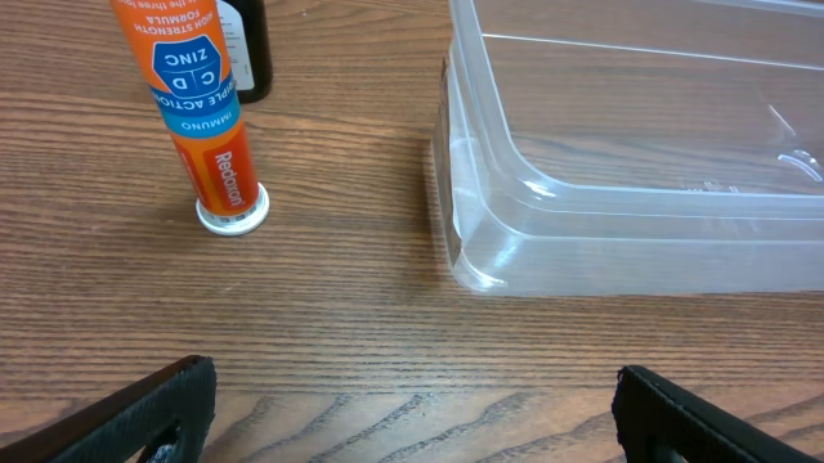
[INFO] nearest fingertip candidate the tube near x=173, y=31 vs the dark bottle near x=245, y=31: tube
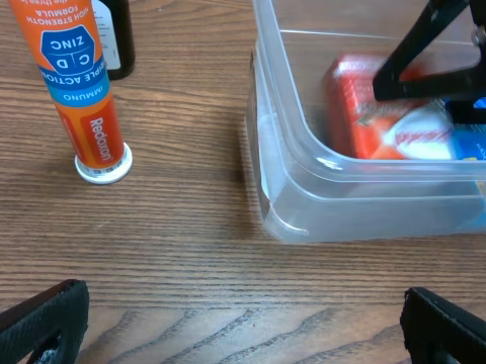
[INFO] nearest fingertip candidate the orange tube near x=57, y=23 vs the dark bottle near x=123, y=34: orange tube
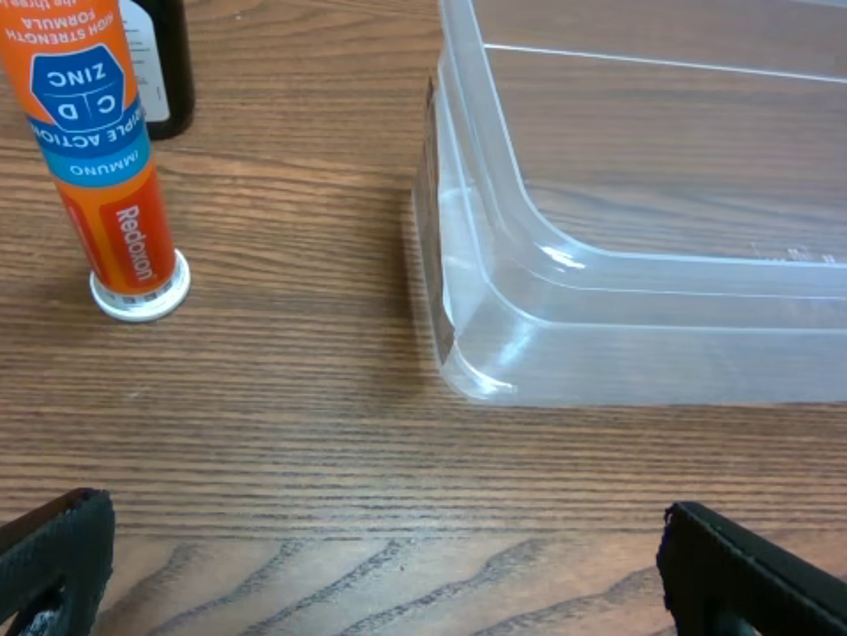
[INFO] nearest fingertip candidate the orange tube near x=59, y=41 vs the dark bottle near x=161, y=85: orange tube
